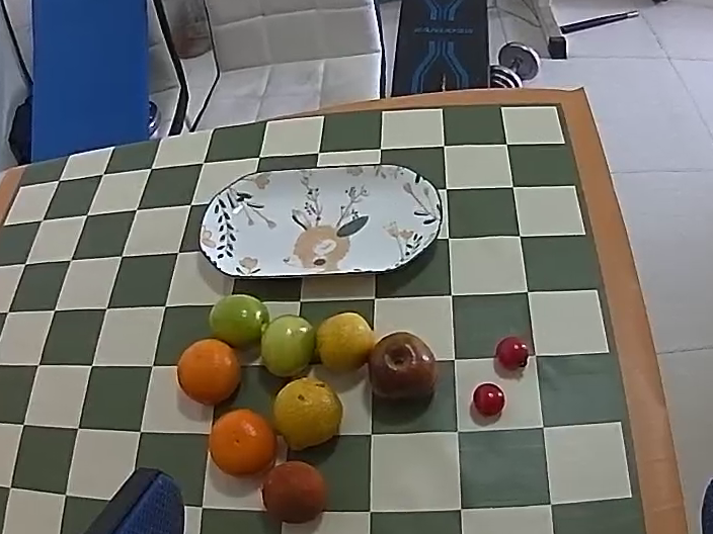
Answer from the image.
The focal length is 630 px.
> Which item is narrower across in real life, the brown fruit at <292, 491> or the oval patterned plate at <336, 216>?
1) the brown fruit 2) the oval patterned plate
1
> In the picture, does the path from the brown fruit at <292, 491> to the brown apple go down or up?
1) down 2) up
2
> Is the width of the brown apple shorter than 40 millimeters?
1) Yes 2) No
2
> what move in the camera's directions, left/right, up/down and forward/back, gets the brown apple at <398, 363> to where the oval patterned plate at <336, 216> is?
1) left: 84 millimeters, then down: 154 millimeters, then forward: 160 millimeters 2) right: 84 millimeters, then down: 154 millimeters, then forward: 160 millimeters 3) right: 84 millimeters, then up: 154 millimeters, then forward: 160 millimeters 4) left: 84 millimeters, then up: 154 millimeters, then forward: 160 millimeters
4
